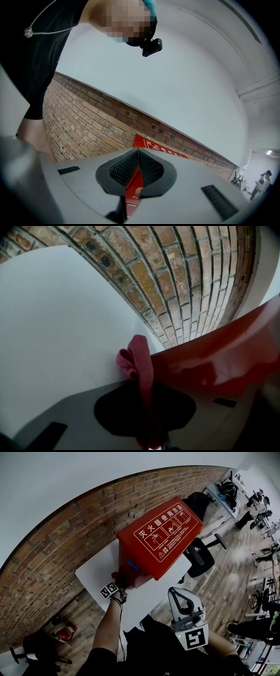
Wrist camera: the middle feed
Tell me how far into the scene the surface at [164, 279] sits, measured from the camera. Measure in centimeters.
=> Approximately 21.2 centimeters.
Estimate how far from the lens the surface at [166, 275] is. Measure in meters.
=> Somewhere near 0.199 meters.
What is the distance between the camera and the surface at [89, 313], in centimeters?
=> It's 10.8 centimeters away.
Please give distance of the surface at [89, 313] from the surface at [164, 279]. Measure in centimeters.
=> I'd say 24.5 centimeters.
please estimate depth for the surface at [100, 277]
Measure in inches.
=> About 6.7 inches from the camera.
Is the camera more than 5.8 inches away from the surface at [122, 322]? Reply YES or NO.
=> YES.
